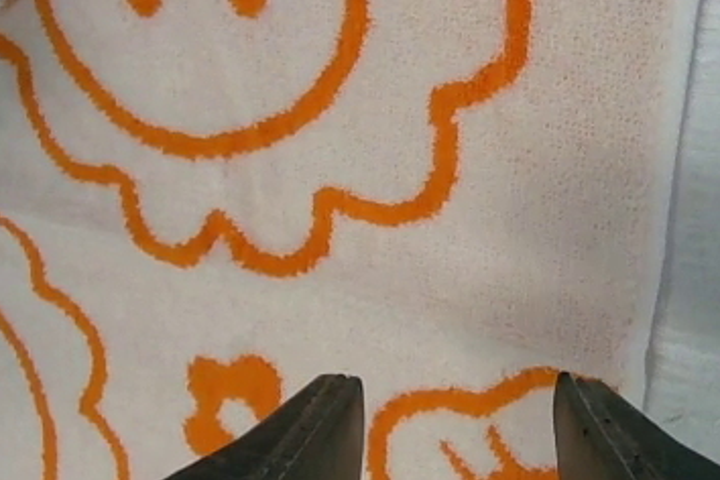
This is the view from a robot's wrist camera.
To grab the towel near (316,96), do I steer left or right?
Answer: left
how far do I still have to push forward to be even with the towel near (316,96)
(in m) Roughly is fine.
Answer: approx. 0.08 meters
